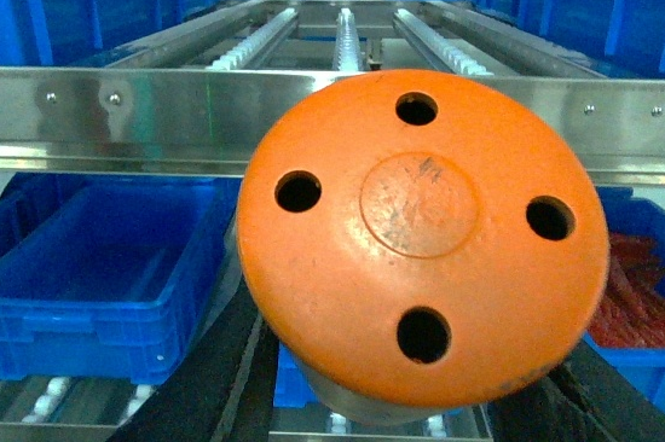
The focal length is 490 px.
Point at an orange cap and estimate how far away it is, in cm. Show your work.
Pixel: (420, 248)
Endpoints: (253, 155), (586, 322)
Span in the image = √((586 - 253)² + (322 - 155)²) = 373 px
Actual span ≈ 5.1 cm
Distance = focal length · actual span / span in the image = 490 · 5.1 / 373 = 6.7 cm
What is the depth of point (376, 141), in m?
0.07
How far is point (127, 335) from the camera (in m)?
0.73
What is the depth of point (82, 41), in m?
0.51
